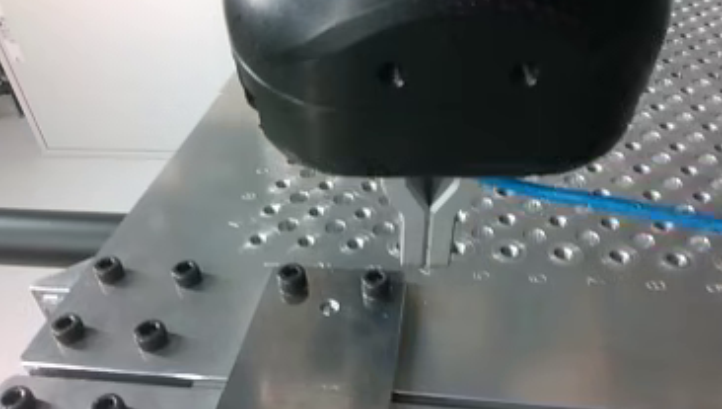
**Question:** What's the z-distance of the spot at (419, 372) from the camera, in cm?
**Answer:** I'd estimate 18.4cm.

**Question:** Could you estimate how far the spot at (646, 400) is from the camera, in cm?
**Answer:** Around 17.0cm.

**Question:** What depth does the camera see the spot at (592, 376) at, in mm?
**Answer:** It's 178mm away.

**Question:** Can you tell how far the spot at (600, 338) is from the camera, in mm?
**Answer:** Maybe 190mm.

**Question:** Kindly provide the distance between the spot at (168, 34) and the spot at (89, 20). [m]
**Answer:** Straight line: 0.187m.

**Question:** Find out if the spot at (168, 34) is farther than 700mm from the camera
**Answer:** yes

